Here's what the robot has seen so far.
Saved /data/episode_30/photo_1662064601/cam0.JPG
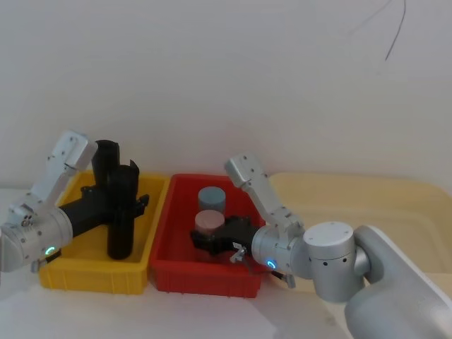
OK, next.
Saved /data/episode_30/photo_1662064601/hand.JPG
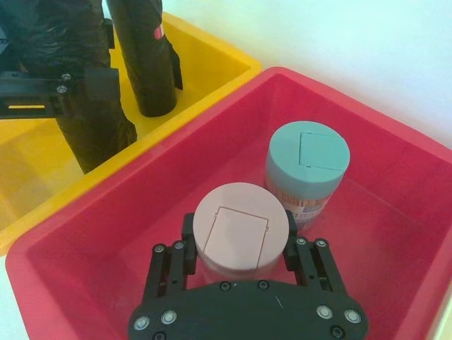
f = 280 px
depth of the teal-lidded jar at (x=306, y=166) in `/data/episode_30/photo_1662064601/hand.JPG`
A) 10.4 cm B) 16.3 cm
B
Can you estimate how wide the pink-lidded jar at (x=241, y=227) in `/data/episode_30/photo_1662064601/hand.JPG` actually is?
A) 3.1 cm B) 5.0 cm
B
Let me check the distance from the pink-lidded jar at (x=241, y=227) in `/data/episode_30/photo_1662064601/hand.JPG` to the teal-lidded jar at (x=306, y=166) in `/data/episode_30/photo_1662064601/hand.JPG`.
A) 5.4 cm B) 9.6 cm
A
